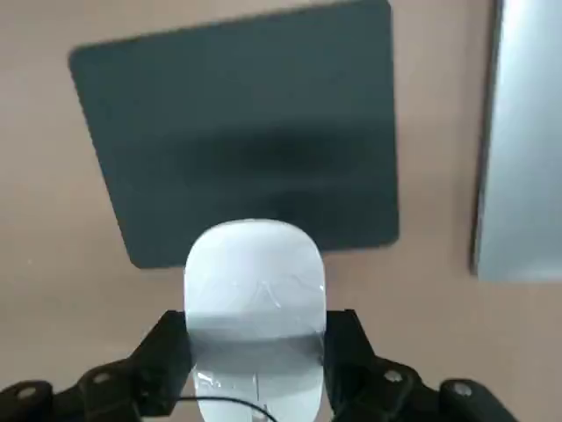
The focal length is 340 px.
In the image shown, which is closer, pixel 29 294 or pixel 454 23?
pixel 454 23

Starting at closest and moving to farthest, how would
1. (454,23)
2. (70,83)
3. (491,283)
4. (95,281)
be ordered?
(454,23) → (70,83) → (491,283) → (95,281)

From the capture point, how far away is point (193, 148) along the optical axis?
23.5 centimetres

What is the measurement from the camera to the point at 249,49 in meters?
0.213

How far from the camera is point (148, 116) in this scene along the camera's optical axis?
23.1cm

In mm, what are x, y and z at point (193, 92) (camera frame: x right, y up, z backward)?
(-59, 80, -223)

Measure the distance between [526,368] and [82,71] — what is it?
407 mm

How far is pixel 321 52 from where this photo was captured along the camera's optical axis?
21.1 centimetres

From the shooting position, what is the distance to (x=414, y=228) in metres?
0.245

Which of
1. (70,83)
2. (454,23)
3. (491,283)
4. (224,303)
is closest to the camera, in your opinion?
(224,303)

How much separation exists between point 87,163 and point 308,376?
0.214 metres

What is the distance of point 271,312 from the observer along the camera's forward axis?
12.8cm

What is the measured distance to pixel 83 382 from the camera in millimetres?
91

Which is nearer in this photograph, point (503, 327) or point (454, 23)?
point (454, 23)

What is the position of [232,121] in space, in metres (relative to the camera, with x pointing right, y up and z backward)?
(-0.034, 0.062, -0.228)

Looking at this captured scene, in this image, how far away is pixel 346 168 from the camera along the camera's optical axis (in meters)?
0.233

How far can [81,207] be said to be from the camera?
0.257m

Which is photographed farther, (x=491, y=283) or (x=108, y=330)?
(x=108, y=330)

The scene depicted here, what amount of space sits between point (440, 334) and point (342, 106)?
0.645ft

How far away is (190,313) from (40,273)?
22.3 centimetres

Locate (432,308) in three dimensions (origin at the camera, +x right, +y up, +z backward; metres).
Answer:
(0.117, -0.073, -0.266)

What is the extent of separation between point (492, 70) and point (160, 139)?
218 millimetres

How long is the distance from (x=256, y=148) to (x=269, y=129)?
1.5 centimetres
